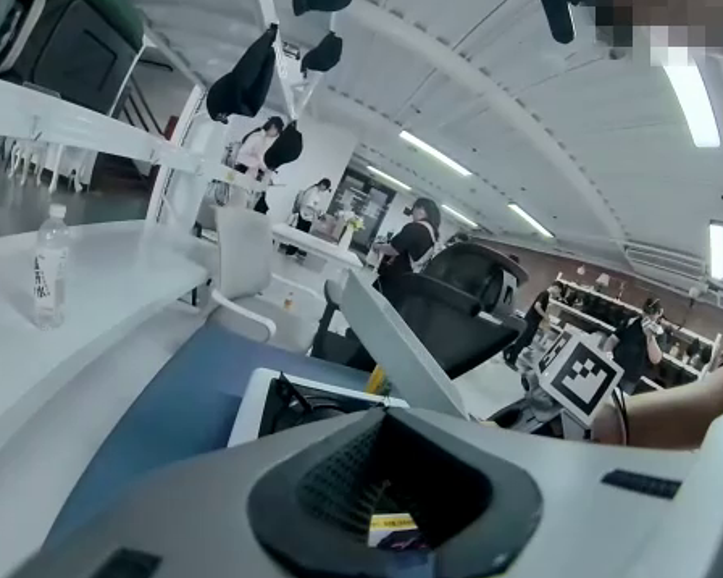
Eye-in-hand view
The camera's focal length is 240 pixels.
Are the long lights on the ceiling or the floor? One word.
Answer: Ceiling
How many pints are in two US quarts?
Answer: There are four pints in two US quarts.
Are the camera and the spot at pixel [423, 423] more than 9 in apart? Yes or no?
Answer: no
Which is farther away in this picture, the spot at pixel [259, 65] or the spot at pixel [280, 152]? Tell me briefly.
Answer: The spot at pixel [280, 152], it's more distant.
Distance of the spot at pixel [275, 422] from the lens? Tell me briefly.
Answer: Somewhere near 12.3 in.
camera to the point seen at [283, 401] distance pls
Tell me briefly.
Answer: Approximately 14.1 in.
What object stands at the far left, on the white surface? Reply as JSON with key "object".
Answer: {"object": "bottle"}
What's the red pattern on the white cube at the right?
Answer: The pattern is black, not red.
